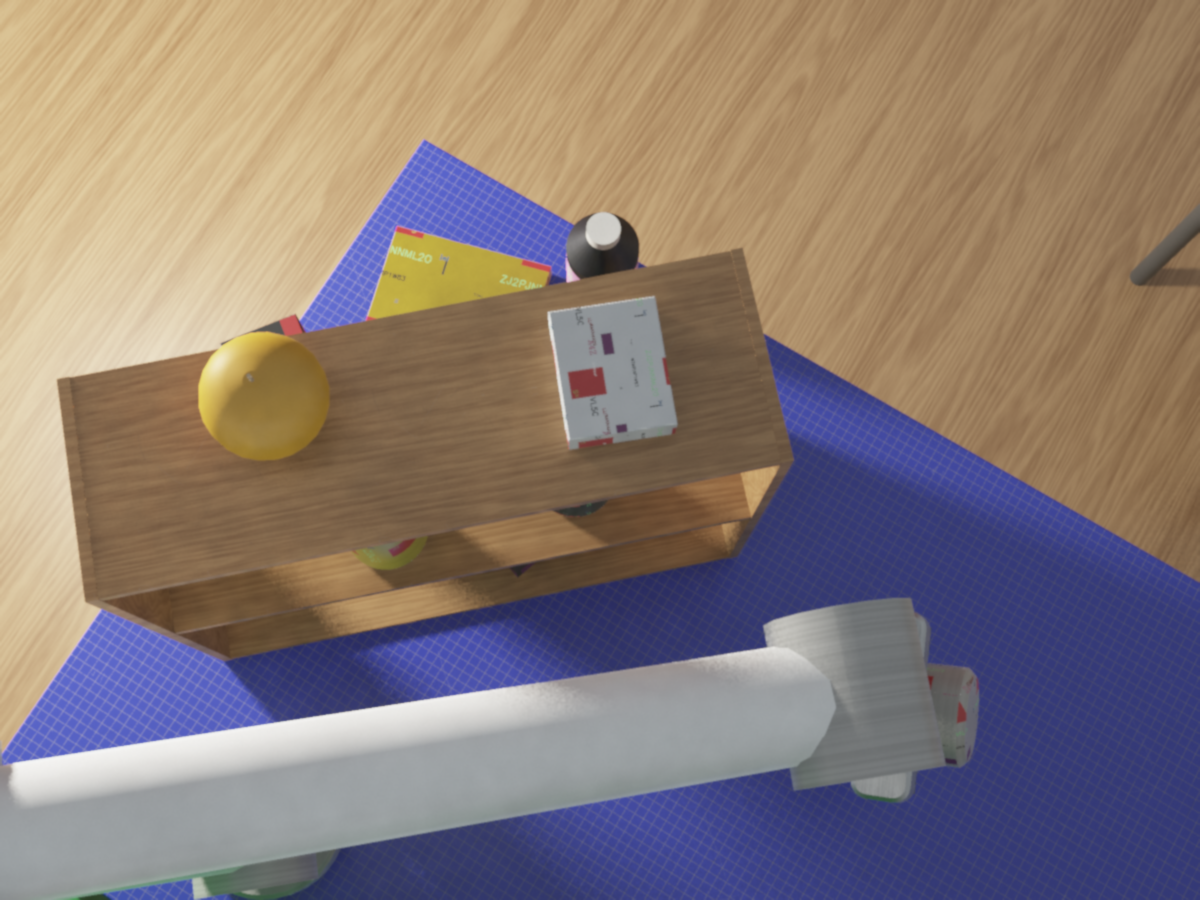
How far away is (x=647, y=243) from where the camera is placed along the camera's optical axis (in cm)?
227.4

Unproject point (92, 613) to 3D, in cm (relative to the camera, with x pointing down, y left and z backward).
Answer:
(23.0, 71.5, -213.6)

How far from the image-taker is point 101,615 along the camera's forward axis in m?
1.390

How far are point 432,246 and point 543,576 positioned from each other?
1.100ft

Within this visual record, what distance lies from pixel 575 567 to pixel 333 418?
41.9cm

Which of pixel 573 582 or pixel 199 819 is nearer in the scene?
pixel 199 819

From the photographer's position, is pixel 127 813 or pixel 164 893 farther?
pixel 164 893

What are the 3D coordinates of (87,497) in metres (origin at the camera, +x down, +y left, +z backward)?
(0.032, 0.343, -1.016)

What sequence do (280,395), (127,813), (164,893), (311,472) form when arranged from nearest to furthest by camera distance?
(127,813) < (280,395) < (311,472) < (164,893)

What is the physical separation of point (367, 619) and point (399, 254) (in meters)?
0.349

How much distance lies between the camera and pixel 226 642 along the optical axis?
4.489ft

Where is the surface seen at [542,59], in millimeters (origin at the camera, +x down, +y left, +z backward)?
(-604, 89, -2343)

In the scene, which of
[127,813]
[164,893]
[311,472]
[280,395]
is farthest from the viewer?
[164,893]

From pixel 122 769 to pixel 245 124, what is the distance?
1636 millimetres

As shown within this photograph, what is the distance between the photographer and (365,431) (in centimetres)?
102.8

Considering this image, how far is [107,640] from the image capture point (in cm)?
138.4

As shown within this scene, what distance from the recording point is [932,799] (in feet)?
4.455

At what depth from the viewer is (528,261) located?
4.760ft

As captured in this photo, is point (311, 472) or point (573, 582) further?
point (573, 582)

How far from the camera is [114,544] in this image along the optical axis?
1.008 metres

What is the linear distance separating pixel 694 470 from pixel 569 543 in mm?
211

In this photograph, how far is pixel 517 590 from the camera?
54.72 inches

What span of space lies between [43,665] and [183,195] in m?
0.720
